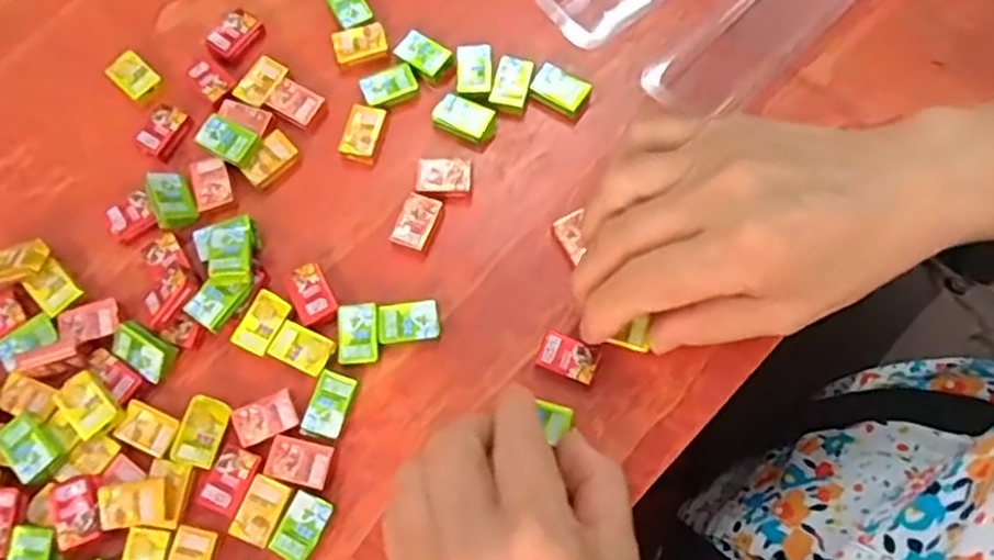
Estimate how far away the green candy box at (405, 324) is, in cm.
30.9
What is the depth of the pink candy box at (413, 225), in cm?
32.3
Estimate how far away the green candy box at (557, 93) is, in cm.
34.0
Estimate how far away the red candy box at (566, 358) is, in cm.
30.2
